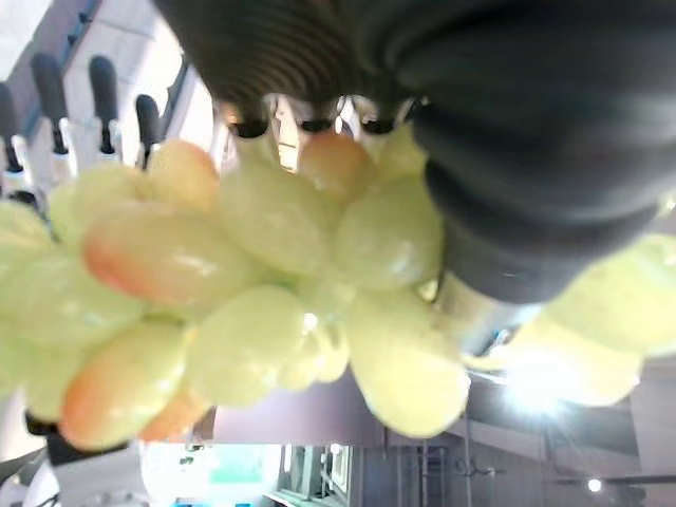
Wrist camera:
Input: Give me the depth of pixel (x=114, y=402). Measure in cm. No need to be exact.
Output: Approximately 9 cm
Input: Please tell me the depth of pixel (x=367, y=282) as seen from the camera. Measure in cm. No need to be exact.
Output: Approximately 8 cm
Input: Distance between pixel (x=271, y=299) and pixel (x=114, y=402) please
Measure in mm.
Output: Approximately 50 mm
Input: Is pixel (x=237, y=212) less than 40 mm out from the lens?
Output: No
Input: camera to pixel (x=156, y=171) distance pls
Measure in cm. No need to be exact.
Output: Approximately 11 cm
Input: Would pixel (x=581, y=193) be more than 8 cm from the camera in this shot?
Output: No
